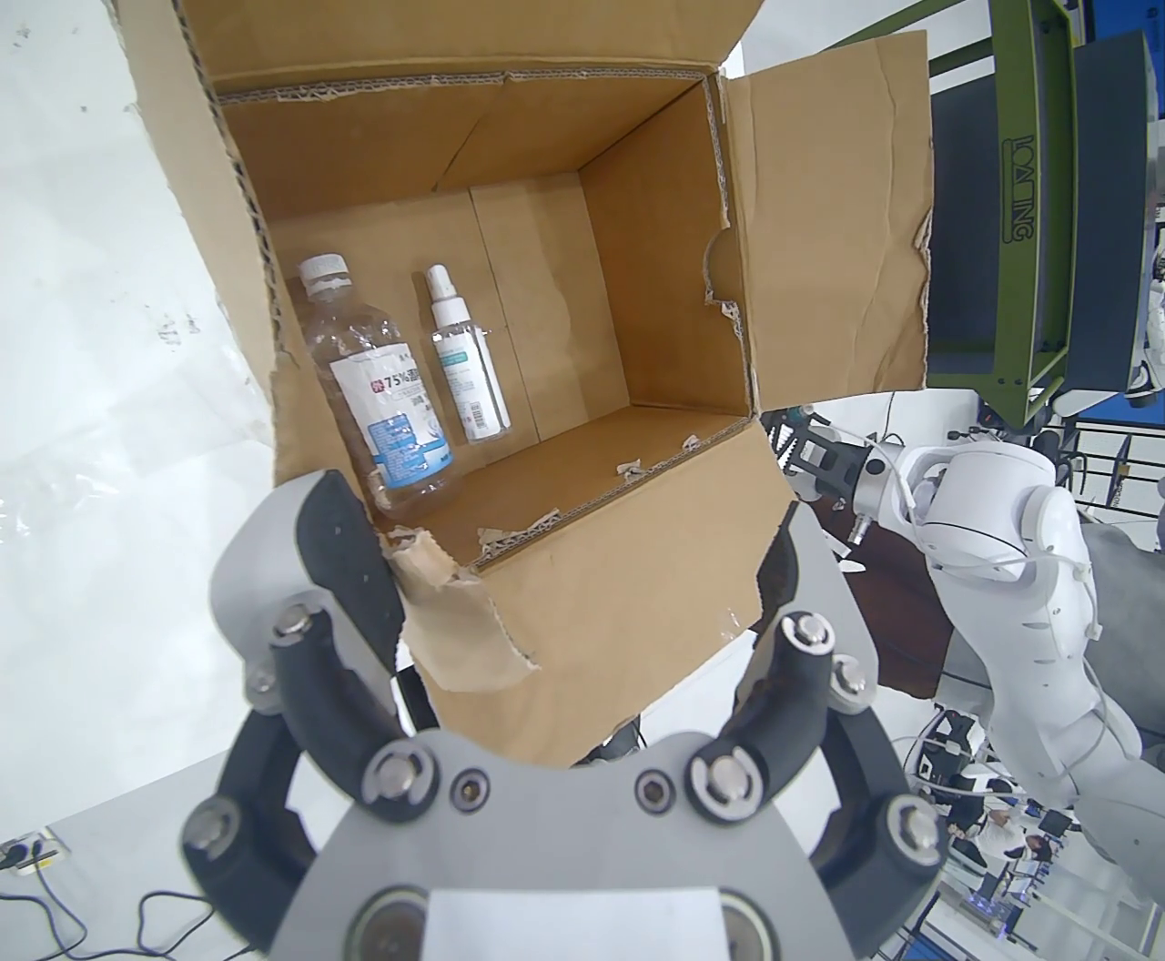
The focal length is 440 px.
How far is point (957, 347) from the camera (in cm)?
104.7
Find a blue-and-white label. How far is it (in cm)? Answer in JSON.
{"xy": [382, 385], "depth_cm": 27.8}
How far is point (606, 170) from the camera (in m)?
0.356
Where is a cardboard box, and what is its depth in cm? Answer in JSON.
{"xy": [681, 251], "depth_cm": 33.4}
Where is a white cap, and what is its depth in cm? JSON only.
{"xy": [450, 311], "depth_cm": 32.4}
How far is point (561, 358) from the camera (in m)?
0.408
